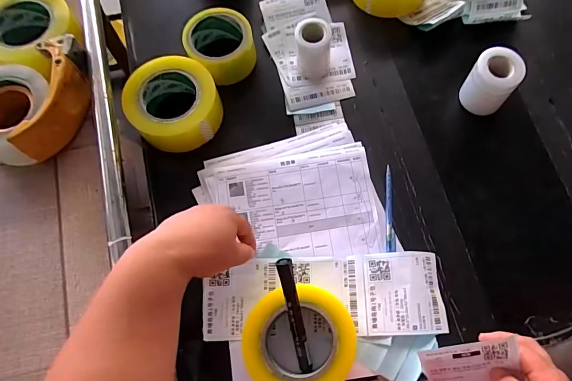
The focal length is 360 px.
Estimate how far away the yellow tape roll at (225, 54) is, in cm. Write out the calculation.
Opposite edges: (218, 7), (218, 85)
Real size across the view: about 11.5 cm
Apparent size = 85 - 7 = 78 px
Distance from the camera = focal length * real size / apparent size = 360 * 11.5 / 78 = 53.1 cm
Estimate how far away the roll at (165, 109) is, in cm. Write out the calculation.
Opposite edges: (121, 104), (222, 104)
Real size across the view: about 14.0 cm
Apparent size = 222 - 121 = 101 px
Distance from the camera = focal length * real size / apparent size = 360 * 14.0 / 101 = 49.9 cm
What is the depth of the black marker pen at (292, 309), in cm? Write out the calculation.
Opposite edges: (282, 258), (308, 373)
Real size across the view: about 13.1 cm
Apparent size = sqrt((308 - 282)^2 + (373 - 258)^2) = 118 px
Distance from the camera = focal length * real size / apparent size = 360 * 13.1 / 118 = 40.0 cm
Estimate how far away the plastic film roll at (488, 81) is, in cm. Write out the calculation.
Opposite edges: (514, 50), (466, 110)
Real size across the view: about 10.6 cm
Apparent size = sqrt((514 - 466)^2 + (110 - 50)^2) = 77 px
Distance from the camera = focal length * real size / apparent size = 360 * 10.6 / 77 = 49.6 cm
